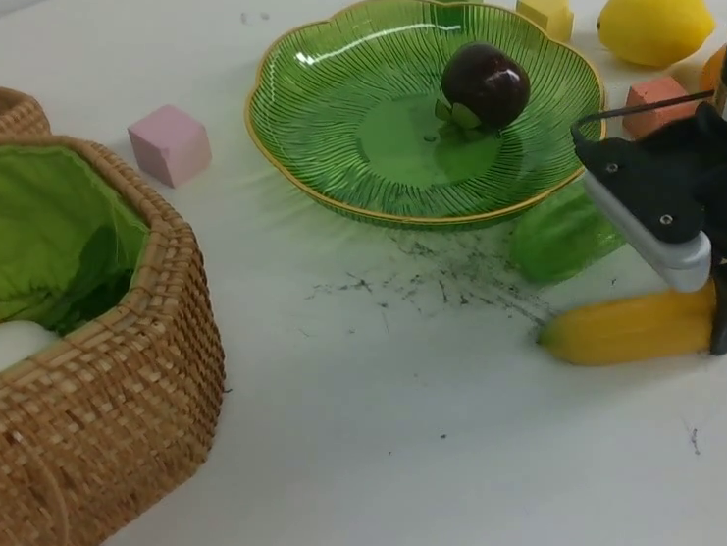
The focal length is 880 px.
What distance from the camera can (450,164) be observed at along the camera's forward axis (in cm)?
60.1

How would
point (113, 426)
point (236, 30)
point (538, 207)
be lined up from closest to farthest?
point (113, 426) → point (538, 207) → point (236, 30)

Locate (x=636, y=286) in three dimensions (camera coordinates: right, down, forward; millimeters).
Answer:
(169, 8, 536)

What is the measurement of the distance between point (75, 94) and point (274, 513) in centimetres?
37.2

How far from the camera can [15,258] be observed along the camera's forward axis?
508 millimetres

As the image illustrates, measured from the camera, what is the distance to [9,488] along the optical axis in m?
0.372

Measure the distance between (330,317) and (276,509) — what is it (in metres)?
0.122

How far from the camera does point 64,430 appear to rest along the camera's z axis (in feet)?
1.219

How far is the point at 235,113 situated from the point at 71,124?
0.112 m

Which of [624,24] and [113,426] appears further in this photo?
[624,24]

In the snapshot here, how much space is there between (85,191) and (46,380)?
13.5 cm

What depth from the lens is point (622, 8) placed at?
655 mm

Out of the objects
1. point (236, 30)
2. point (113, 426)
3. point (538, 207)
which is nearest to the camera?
point (113, 426)

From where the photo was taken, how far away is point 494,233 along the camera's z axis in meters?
0.569

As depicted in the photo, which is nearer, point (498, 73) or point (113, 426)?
point (113, 426)

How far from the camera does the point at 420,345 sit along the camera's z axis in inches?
20.41

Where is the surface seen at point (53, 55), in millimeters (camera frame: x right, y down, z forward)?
(-234, -165, 712)

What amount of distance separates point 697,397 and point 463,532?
0.512ft

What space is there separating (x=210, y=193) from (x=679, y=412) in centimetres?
32.9

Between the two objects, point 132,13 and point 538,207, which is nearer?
point 538,207

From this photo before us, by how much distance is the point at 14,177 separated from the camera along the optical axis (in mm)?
479

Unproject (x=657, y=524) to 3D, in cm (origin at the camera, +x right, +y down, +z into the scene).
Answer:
(15.0, 12.9, 44.0)

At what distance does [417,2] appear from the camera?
66.6 centimetres
